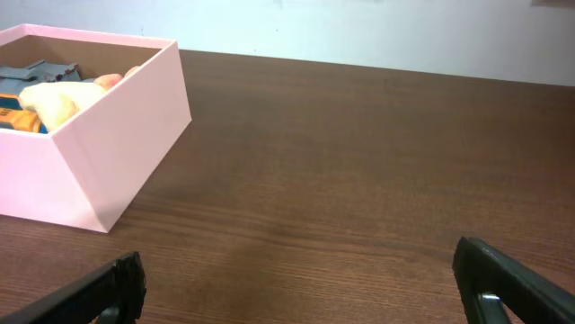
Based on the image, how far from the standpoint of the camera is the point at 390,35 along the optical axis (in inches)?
20.42

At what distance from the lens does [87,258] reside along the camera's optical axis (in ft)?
0.762

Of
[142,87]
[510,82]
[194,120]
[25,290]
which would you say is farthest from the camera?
[510,82]

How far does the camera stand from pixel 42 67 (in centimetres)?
33.6

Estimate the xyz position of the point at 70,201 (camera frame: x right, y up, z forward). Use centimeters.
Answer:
(-16.7, -3.1, 22.5)

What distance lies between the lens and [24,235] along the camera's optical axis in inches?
9.64

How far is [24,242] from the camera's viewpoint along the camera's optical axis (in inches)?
9.47

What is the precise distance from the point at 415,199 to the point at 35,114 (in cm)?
38.6

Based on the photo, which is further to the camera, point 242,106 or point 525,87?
point 525,87

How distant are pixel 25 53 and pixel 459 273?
18.11 inches

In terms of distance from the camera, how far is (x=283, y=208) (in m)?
0.283

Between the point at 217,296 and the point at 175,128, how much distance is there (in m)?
0.209

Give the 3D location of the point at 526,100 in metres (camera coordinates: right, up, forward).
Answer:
(0.408, 0.102, 0.486)

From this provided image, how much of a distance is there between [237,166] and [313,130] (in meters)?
0.119

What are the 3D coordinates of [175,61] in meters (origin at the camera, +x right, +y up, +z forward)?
(-0.121, 0.109, 0.320)

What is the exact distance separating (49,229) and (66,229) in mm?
14

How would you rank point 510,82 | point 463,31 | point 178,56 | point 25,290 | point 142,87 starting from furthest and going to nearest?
point 510,82 → point 463,31 → point 178,56 → point 142,87 → point 25,290

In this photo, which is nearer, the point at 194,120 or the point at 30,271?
the point at 30,271

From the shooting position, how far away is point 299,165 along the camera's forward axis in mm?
331

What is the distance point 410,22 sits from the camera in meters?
0.501

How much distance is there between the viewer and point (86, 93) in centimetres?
25.4

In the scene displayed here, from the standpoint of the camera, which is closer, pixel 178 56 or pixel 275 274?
pixel 275 274

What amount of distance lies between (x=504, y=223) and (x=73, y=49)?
0.512 meters
